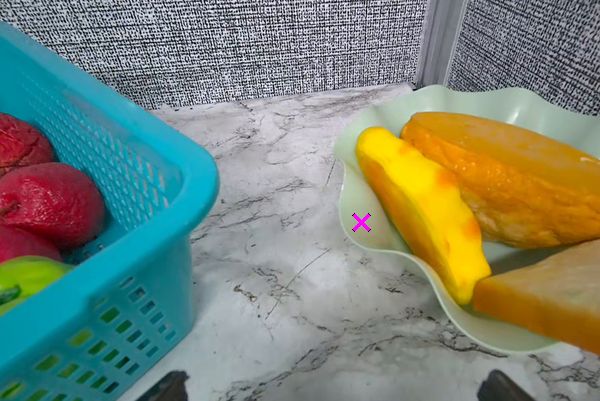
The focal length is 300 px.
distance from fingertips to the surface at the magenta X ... 10.3 cm
